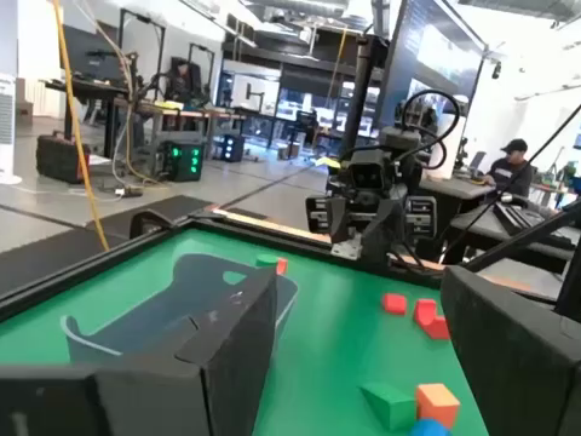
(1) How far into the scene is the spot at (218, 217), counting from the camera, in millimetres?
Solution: roughly 858 mm
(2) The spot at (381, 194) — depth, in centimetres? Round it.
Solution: roughly 53 cm
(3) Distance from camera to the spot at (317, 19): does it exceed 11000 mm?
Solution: no
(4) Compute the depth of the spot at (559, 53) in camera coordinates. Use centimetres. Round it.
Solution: roughly 413 cm
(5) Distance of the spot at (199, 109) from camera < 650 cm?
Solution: yes
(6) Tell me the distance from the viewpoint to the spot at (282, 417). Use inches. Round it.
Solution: roughly 14 in
